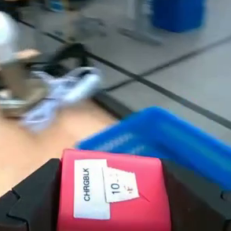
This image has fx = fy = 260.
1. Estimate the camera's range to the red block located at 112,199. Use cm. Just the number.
8.4
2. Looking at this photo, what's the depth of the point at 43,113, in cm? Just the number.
38.9
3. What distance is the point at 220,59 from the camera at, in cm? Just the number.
235.6
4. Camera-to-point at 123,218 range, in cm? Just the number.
8.1
